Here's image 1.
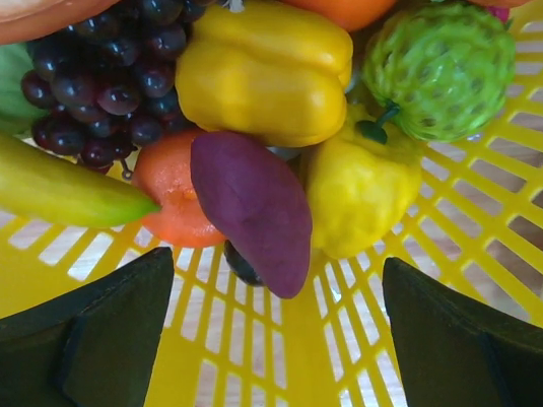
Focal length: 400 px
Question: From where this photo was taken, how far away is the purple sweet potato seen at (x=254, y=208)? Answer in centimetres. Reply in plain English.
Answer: The purple sweet potato seen at (x=254, y=208) appears at a camera distance of 18.0 cm.

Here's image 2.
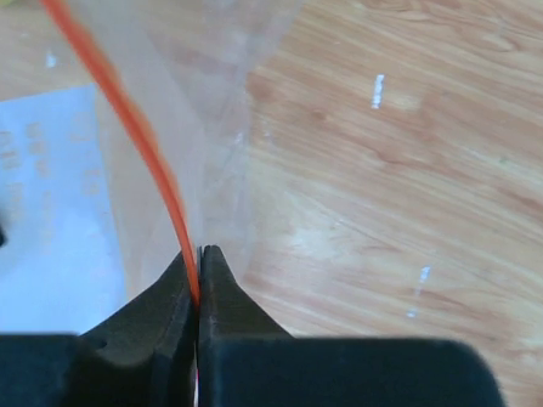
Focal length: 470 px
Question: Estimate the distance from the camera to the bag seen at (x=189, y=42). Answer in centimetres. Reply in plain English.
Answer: The distance from the camera to the bag seen at (x=189, y=42) is 35.5 cm.

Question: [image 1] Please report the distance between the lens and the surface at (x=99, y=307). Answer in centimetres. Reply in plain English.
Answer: The distance between the camera and the surface at (x=99, y=307) comes out to 8.9 cm.

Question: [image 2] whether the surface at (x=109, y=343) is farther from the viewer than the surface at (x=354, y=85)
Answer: No

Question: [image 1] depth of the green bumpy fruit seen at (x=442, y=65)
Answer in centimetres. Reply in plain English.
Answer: The estimated depth of the green bumpy fruit seen at (x=442, y=65) from the camera is 18.8 cm.

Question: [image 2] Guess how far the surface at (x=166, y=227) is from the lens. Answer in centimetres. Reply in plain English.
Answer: Relative to the camera, the surface at (x=166, y=227) sits at a depth of 36.0 cm.

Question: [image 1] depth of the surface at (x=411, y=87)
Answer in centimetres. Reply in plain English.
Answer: Looking through the camera, the surface at (x=411, y=87) is about 19.8 cm away.

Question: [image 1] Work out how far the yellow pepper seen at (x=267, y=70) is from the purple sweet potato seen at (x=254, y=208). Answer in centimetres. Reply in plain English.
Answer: Measured in 3D, the distance from the yellow pepper seen at (x=267, y=70) to the purple sweet potato seen at (x=254, y=208) is 6.1 cm.

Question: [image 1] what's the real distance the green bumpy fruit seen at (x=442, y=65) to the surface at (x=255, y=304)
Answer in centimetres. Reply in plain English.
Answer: Straight-line distance, the green bumpy fruit seen at (x=442, y=65) to the surface at (x=255, y=304): 17.7 cm.

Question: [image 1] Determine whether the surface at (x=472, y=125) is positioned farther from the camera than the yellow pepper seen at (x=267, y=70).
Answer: Yes

